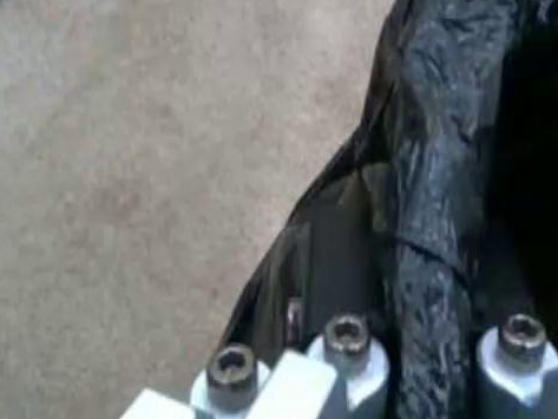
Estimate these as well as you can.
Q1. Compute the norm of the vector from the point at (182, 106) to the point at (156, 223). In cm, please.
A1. Looks like 11 cm.

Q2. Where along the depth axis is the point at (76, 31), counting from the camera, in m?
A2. It's roughly 0.60 m from the lens.

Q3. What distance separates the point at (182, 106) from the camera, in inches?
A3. It's roughly 23 in from the lens.

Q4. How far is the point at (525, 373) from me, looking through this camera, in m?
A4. About 0.09 m from the camera.

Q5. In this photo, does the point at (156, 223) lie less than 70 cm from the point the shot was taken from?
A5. Yes.

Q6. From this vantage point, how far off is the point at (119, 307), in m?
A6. 0.46 m.

